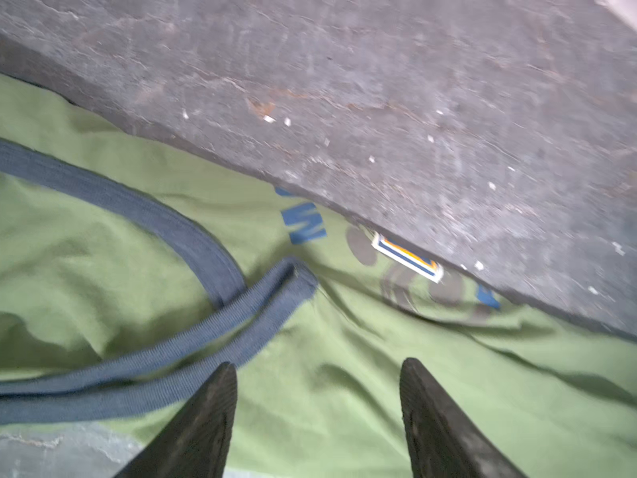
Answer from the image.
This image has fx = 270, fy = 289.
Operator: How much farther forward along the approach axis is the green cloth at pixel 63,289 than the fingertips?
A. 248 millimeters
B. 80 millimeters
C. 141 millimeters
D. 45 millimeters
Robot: B.
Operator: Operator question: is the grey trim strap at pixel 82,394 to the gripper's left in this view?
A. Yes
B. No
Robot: A.
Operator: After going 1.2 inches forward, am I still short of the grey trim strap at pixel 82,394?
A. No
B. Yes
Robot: B.
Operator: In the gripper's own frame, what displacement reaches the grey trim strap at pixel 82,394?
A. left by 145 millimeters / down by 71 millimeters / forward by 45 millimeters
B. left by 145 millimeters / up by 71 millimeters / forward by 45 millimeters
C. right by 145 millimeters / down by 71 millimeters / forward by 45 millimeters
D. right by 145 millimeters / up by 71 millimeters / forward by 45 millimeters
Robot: A.
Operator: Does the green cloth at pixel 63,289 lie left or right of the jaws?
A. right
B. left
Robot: B.
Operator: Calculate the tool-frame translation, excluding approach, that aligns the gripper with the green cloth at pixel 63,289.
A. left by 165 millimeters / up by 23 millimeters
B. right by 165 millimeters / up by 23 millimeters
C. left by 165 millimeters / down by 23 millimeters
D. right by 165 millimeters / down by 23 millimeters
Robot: C.
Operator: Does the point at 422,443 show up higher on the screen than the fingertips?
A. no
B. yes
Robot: A.
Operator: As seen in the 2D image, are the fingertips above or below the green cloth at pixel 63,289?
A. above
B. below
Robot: B.
